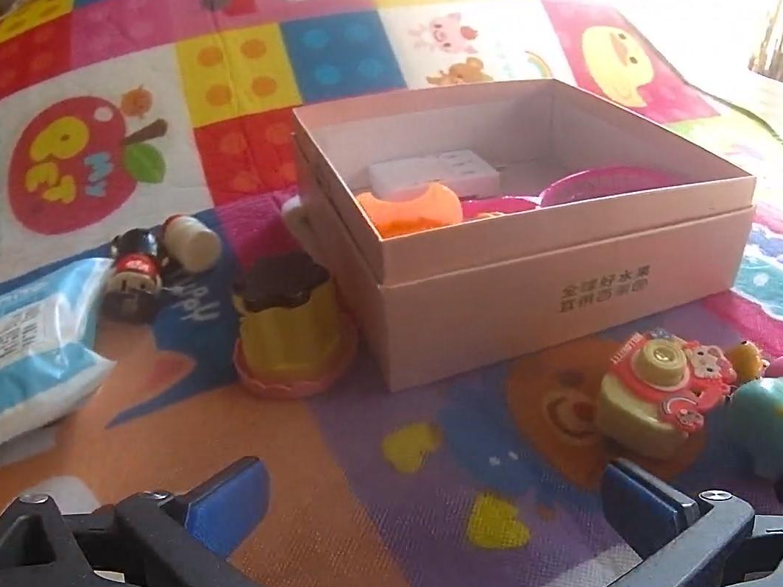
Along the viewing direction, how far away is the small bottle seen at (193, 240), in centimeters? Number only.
28.9
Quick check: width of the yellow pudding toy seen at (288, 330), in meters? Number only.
0.049
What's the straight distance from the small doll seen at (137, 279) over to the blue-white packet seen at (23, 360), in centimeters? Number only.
8.9
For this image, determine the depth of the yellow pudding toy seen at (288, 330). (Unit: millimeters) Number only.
211
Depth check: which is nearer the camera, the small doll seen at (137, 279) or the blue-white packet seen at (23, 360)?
blue-white packet
